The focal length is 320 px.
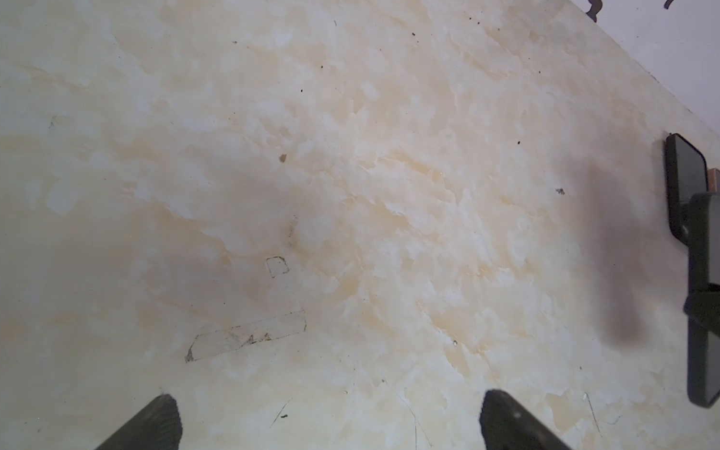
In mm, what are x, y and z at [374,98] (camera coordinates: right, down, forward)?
(10, -97, 267)

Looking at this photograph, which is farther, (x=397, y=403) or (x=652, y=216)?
(x=652, y=216)

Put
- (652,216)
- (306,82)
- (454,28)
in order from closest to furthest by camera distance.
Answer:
(306,82) → (454,28) → (652,216)

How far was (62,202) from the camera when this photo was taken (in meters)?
0.152

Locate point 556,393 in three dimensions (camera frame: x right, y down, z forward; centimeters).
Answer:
(16.0, 13.0, 28.0)

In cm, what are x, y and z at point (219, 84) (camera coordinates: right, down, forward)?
(-9.4, -8.7, 20.8)

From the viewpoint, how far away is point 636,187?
42.4cm

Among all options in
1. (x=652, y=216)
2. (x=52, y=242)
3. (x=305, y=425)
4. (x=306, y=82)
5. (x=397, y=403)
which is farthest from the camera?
(x=652, y=216)

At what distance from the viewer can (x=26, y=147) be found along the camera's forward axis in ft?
0.492

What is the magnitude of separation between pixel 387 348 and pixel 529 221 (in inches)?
7.36

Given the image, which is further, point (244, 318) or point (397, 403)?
point (397, 403)

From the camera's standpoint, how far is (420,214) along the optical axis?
0.852 ft

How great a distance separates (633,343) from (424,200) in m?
0.263

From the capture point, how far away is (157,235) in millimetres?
169

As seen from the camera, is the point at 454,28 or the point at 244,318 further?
the point at 454,28

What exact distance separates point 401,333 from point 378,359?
0.95 inches

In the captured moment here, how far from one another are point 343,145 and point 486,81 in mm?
186

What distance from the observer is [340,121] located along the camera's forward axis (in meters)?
0.246

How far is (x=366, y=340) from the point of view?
212mm

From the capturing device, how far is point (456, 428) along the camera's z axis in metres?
0.228

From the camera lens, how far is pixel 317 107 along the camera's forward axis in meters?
0.239

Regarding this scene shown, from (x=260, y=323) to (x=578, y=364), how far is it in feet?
0.923

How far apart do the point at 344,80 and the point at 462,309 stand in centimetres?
19.0
